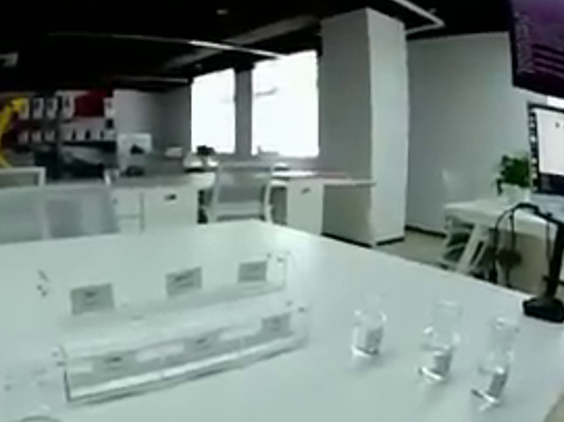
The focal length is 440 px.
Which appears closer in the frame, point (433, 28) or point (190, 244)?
point (190, 244)

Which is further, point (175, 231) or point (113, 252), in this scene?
point (175, 231)

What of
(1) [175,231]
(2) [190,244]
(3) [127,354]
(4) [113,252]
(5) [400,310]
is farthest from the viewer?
(1) [175,231]

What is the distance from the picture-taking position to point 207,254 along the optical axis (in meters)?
1.086

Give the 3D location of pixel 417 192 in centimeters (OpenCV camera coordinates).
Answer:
(178.6, -25.6, 560.8)

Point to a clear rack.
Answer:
(177, 346)

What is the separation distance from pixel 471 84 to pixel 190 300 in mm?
5338

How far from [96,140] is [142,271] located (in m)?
5.203

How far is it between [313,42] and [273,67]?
0.640 m

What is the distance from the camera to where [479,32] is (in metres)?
4.791

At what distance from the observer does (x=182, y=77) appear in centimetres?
577.8

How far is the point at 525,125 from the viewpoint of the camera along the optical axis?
14.713 feet

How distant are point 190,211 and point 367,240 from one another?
7.671 ft

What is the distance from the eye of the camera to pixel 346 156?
4.817 meters

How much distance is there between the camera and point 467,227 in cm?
255.2

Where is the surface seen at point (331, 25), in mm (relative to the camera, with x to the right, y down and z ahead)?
(664, -2111, 4791)

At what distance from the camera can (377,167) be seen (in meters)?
4.624

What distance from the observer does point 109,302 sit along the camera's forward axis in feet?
1.524
